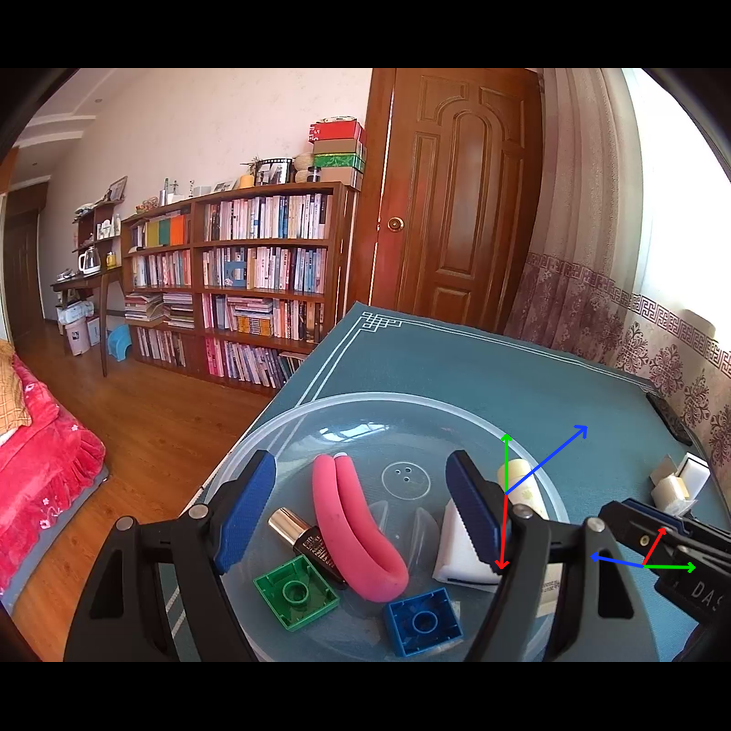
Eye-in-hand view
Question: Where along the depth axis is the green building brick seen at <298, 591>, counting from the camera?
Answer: approximately 106 mm

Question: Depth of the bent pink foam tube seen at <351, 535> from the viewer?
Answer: approximately 122 mm

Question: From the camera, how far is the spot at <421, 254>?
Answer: approximately 1165 mm

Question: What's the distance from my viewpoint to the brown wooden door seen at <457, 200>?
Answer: approximately 1009 mm

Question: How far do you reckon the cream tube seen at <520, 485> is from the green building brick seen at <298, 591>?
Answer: approximately 133 mm

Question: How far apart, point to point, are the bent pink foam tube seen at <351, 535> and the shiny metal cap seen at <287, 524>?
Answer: approximately 42 mm

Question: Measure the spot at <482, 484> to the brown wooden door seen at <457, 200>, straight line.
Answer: approximately 1306 mm

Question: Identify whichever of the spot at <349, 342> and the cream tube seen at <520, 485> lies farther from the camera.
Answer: the spot at <349, 342>

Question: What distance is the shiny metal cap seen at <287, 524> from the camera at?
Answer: approximately 140 mm

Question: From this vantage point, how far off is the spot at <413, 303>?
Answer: approximately 1281 mm

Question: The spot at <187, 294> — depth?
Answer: approximately 1322 mm

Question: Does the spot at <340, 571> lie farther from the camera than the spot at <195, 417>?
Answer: no

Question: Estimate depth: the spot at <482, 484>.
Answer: approximately 84 mm

